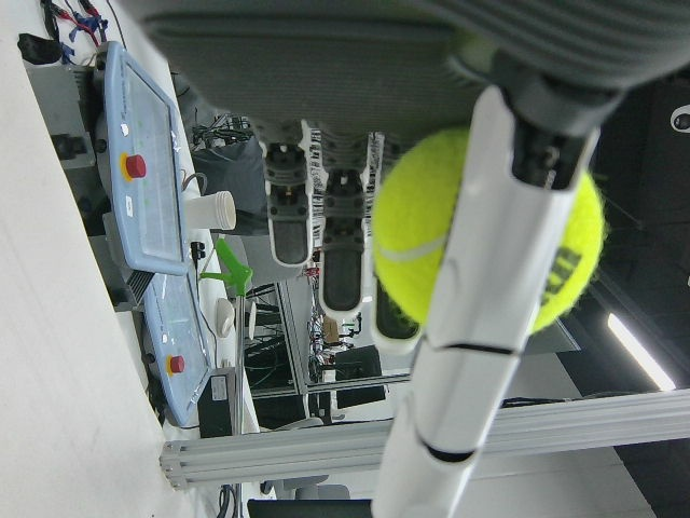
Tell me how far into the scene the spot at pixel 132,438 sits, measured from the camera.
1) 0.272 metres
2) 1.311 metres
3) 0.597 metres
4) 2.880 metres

3

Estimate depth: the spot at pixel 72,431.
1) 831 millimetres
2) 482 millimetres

2

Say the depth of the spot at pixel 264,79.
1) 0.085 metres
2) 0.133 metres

1

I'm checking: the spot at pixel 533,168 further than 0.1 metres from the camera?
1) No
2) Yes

1

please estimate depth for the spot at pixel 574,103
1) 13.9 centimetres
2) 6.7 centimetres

2

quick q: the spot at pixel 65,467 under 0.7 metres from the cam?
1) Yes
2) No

1

